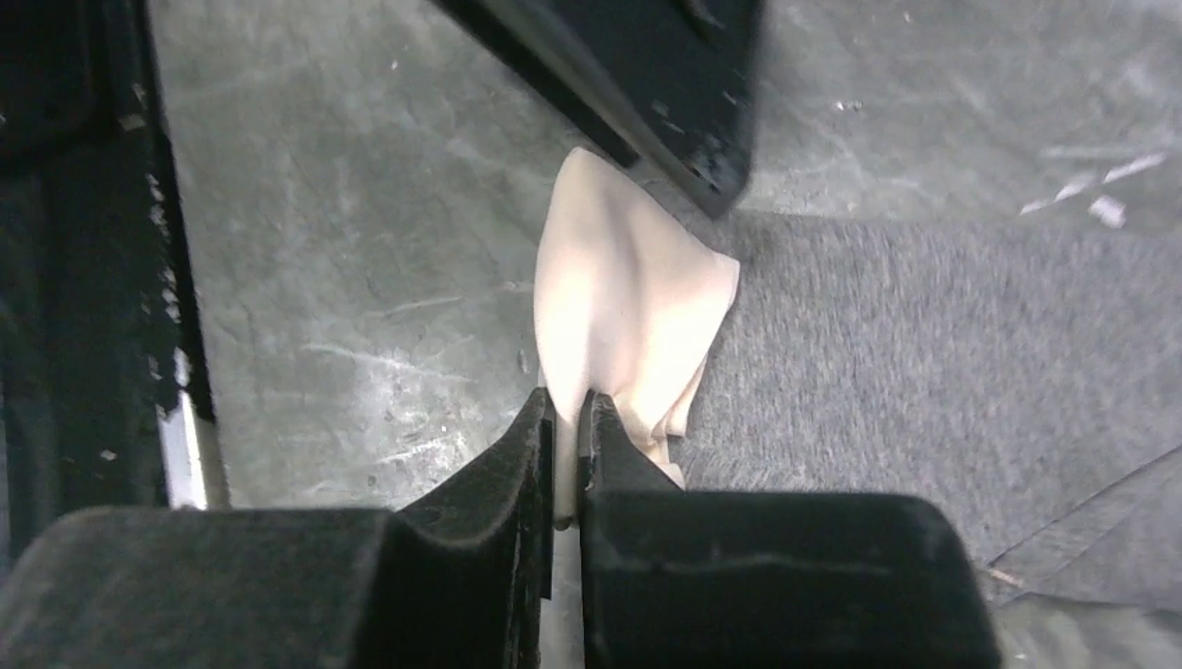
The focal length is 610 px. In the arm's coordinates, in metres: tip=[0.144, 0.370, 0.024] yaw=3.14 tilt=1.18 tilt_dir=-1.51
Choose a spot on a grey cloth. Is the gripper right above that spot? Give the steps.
Grey cloth: at (945, 365)
Spot straight below the gripper: (588, 417)
Offset right in the picture: about 0.093 m
Offset up in the picture: about 0.011 m
Picture right, in the arm's axes = (cos(yaw), sin(yaw)) = (cos(3.14), sin(3.14)) = (-1.000, 0.002)
Picture up, in the arm's axes = (-sin(yaw), cos(yaw)) = (-0.002, -1.000)
Move = offset right * picture right + offset up * picture up = 0.093 * (-1.000, 0.002) + 0.011 * (-0.002, -1.000) = (-0.093, -0.011) m
Target = tip + move = (0.144, 0.370) + (-0.093, -0.011) = (0.051, 0.359) m
Length of the move = sqrt((-0.093)^2 + (-0.011)^2) = 0.094 m
Lined up (within 0.02 m)? 0.094 >= 0.02, so no
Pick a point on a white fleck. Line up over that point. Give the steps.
White fleck: at (1106, 208)
Spot straight below the gripper: (588, 417)
Offset right in the picture: about 0.141 m
Offset up in the picture: about 0.054 m
Picture right, in the arm's axes = (cos(yaw), sin(yaw)) = (cos(3.14), sin(3.14)) = (-1.000, 0.002)
Picture up, in the arm's axes = (-sin(yaw), cos(yaw)) = (-0.002, -1.000)
Move = offset right * picture right + offset up * picture up = 0.141 * (-1.000, 0.002) + 0.054 * (-0.002, -1.000) = (-0.141, -0.054) m
Target = tip + move = (0.144, 0.370) + (-0.141, -0.054) = (0.003, 0.316) m
Length of the move = sqrt((-0.141)^2 + (-0.054)^2) = 0.151 m
Lined up before moving (within 0.02 m)? 0.151 >= 0.02, so no
